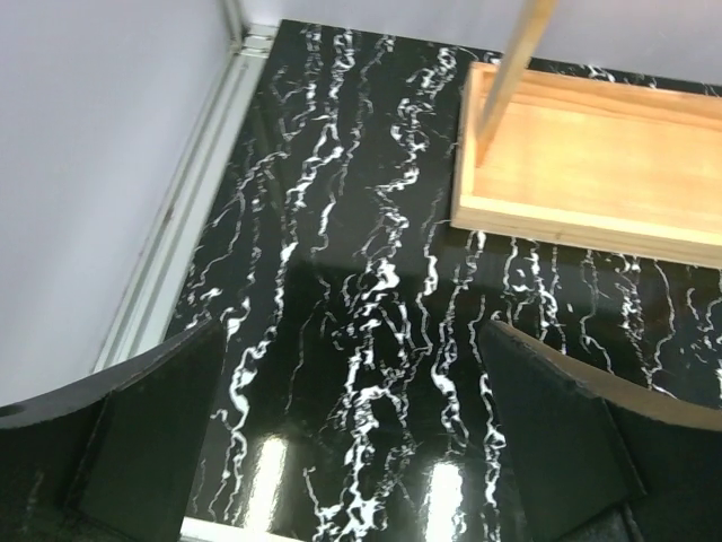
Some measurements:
From the camera, how far is the spot at (288, 356)? A rough figure will do. Answer: roughly 19 inches
How far is the spot at (337, 35) from where the picture was taken? A rough figure will do. Answer: roughly 27 inches
How far is the spot at (204, 33) from where the picture was taken? A rough figure will do. Answer: roughly 25 inches
Any idea how far the spot at (592, 185) is from the spot at (538, 295)? A rough figure will do. Answer: roughly 7 inches
What's farther from the viewpoint: the spot at (316, 414) or the spot at (364, 221)? Answer: the spot at (364, 221)
